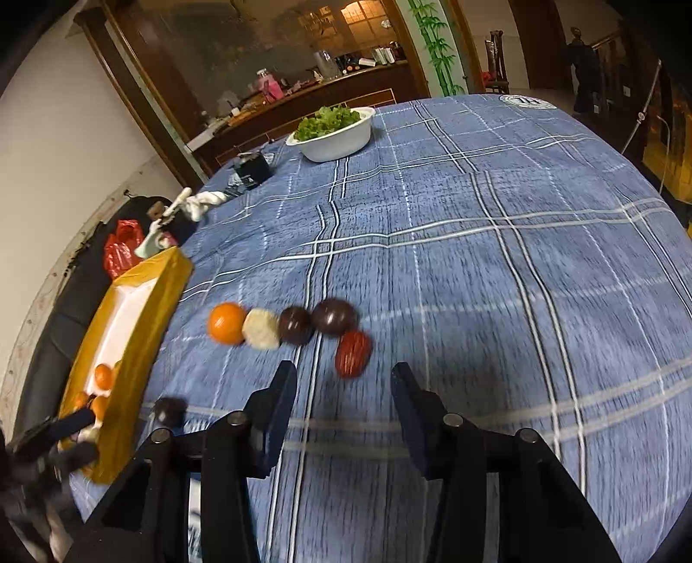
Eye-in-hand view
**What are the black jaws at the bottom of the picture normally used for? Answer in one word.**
Gripping

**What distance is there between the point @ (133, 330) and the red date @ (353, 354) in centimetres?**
About 24.2 centimetres

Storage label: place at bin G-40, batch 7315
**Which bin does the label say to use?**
The label says to use bin G-40.

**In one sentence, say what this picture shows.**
A black two-fingered gripper is held over a table with a blue checked cloth, where a few small fruit-like items lie in front of it.

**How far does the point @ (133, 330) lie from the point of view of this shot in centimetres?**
About 22.1 centimetres

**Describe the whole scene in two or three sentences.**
A table covered in a blue cloth with white lines fills most of the view, with a short row of orange, pale and dark round items and a reddish-brown oval one near the black gripper fingers. A yellow-rimmed container with orange items sits at the left, and a white bowl of leafy greens stands at the far edge. Behind the table are a cluttered wooden counter, a green bamboo decoration and a wooden chair.

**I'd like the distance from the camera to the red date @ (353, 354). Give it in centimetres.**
About 14.8 centimetres

